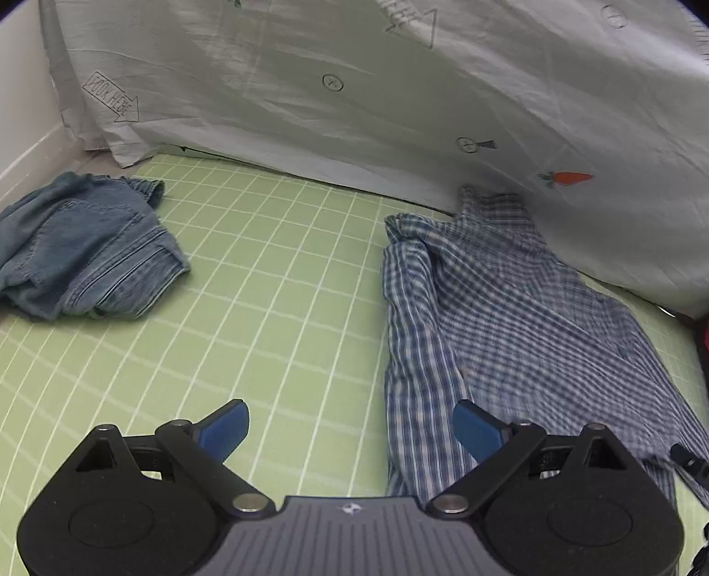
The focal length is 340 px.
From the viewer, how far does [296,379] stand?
28.6 centimetres

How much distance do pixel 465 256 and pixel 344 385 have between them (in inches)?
7.24

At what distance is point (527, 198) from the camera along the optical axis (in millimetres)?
429

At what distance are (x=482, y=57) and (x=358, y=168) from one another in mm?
249

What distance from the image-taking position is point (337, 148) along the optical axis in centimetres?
46.6

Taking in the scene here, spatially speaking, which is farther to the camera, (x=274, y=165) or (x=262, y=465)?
(x=274, y=165)

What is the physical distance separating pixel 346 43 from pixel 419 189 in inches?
9.44

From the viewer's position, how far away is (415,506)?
5.4 cm

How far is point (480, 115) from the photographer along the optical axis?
353 mm

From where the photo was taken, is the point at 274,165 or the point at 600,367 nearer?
the point at 600,367

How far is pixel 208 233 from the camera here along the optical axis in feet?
1.28

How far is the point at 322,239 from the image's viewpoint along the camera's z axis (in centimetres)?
41.2

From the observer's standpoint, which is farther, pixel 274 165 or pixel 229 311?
pixel 274 165

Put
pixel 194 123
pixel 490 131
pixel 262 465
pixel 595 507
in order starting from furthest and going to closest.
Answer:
pixel 194 123 > pixel 490 131 > pixel 262 465 > pixel 595 507

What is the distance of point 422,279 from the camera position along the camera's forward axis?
30.4 cm

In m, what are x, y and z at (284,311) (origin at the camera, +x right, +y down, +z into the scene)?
(-0.070, 0.023, 0.331)

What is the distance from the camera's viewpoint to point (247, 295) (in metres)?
0.34

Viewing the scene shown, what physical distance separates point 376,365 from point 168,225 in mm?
319

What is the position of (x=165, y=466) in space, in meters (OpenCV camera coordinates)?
(-0.055, 0.050, 0.076)

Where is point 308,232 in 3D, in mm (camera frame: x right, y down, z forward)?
(-58, -70, 417)

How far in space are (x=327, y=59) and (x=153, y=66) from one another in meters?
0.30

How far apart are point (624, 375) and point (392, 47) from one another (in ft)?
1.62

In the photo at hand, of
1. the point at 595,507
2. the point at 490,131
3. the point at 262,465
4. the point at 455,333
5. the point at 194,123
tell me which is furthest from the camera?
the point at 194,123
